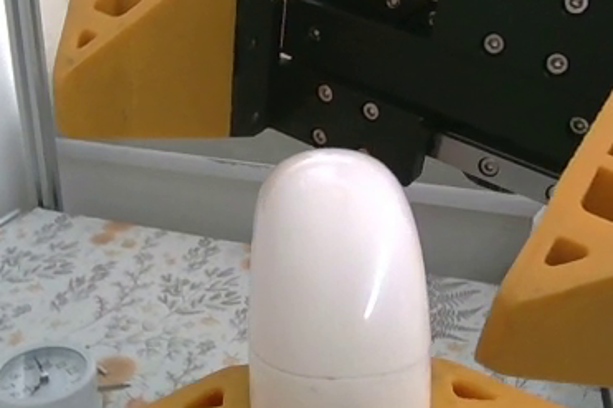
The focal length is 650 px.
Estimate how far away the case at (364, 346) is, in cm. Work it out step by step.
True size ≈ 1.9 cm
Edge pixels: (248, 346), (430, 346)
Size in pixels = 430 - 248 = 182 px
Distance = focal length × true size / size in pixels = 650 × 1.9 / 182 = 6.8 cm
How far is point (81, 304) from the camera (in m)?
0.676
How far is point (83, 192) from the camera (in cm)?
98.1
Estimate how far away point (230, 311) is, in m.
0.676
